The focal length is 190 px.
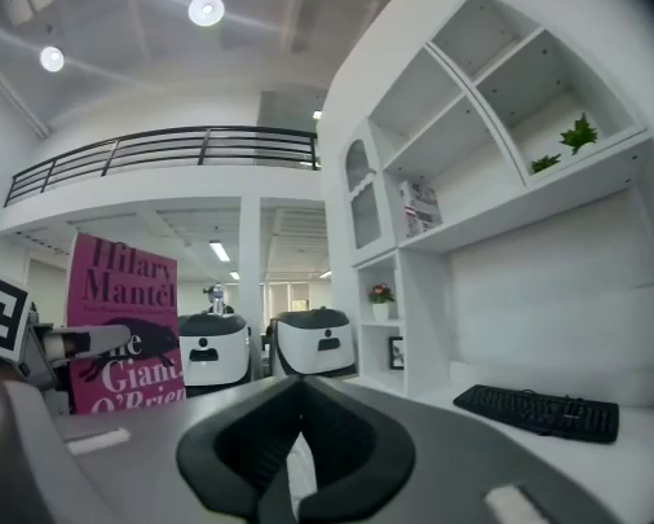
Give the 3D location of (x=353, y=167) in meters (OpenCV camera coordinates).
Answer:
(0.132, -0.454, 0.907)

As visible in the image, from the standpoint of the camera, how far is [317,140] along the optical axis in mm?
2753

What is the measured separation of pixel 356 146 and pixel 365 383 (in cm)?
104.4

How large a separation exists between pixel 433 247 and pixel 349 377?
0.83m

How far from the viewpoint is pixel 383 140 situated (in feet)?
2.58

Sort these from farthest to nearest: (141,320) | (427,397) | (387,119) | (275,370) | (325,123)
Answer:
(325,123) > (275,370) > (387,119) > (427,397) > (141,320)

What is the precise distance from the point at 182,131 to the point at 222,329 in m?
2.92

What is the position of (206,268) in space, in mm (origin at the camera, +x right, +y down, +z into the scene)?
(-3169, 120, 4546)

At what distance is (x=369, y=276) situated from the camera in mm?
875

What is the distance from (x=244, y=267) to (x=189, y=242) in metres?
2.33

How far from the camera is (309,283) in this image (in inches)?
195.16

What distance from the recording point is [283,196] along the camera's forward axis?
85.35 inches

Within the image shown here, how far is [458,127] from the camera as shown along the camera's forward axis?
500 millimetres

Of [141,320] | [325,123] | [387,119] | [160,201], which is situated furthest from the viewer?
[325,123]

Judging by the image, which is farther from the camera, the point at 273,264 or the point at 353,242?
the point at 273,264

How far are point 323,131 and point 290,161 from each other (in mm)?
603

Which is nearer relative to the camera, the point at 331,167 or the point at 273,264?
the point at 331,167

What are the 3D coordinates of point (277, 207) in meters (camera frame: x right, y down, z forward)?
(-0.631, -0.712, 2.440)

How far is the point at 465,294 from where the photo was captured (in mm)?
669

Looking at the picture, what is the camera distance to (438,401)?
47.3cm

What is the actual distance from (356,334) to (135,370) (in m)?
1.46

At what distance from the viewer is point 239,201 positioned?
6.882 ft

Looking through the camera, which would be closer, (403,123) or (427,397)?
(427,397)
